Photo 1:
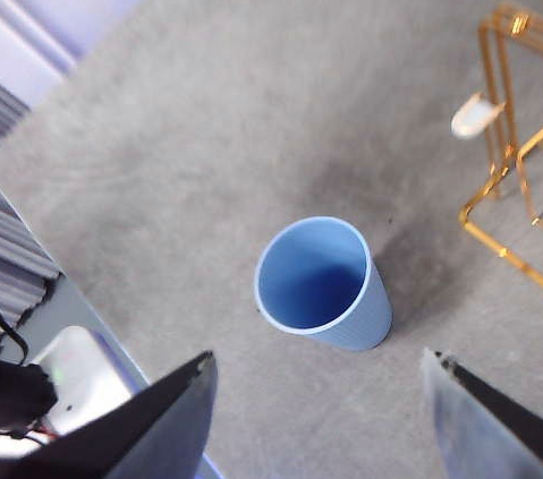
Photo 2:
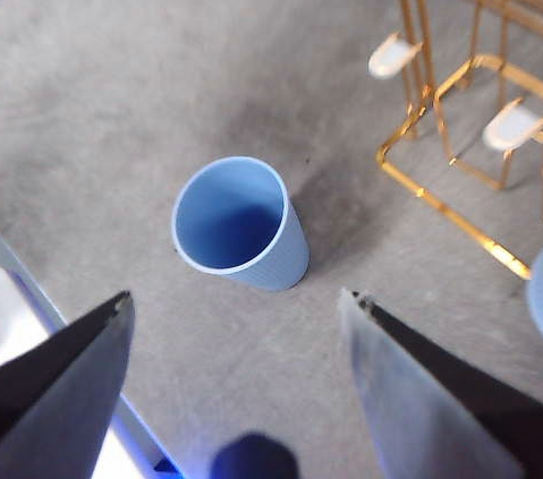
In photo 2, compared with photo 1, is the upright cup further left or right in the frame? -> left
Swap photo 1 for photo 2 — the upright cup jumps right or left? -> left
